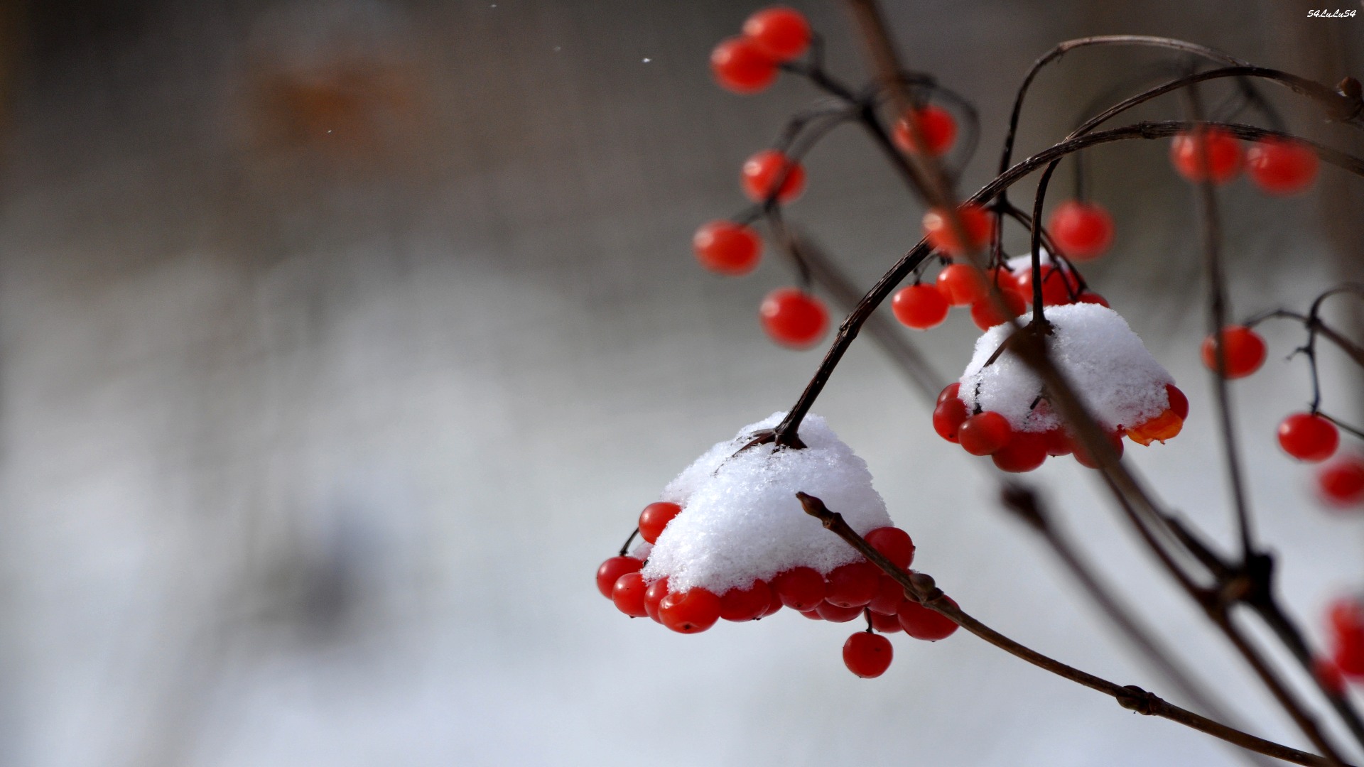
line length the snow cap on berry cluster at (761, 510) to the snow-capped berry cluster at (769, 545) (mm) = 6
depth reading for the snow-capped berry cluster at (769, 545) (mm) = 196
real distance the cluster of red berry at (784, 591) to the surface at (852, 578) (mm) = 12
